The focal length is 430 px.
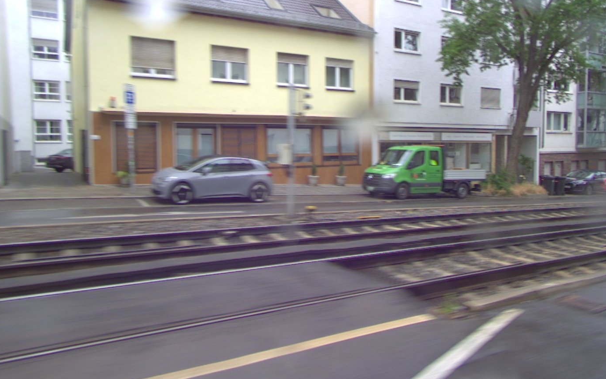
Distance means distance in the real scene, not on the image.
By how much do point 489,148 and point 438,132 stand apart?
520 cm

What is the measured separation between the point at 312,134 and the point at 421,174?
575 centimetres

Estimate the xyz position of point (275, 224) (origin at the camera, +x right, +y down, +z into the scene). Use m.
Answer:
(-0.62, 0.72, 9.47)

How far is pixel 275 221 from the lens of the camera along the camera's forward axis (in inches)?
373

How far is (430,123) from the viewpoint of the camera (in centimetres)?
2562

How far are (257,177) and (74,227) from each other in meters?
7.81

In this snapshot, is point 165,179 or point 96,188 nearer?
point 165,179

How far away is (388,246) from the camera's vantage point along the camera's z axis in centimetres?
793

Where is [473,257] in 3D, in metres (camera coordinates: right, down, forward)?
(2.89, 1.11, 7.59)

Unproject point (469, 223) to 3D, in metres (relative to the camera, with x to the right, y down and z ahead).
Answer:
(4.05, 0.79, 10.87)

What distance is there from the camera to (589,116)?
35366 millimetres

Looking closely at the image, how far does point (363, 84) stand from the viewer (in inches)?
913

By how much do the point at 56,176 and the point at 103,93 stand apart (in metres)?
4.16

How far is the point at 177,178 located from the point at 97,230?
216 inches

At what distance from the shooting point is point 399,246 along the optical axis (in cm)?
731

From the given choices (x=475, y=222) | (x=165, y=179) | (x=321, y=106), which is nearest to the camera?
(x=475, y=222)

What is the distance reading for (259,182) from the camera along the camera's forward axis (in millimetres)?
15333

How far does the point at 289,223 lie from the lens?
31.3ft

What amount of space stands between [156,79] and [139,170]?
12.1 ft

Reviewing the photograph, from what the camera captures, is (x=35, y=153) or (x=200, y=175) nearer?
(x=200, y=175)

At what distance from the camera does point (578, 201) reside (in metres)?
18.1

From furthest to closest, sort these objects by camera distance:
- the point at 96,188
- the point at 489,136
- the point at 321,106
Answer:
1. the point at 489,136
2. the point at 321,106
3. the point at 96,188

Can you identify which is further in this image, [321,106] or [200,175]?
[321,106]
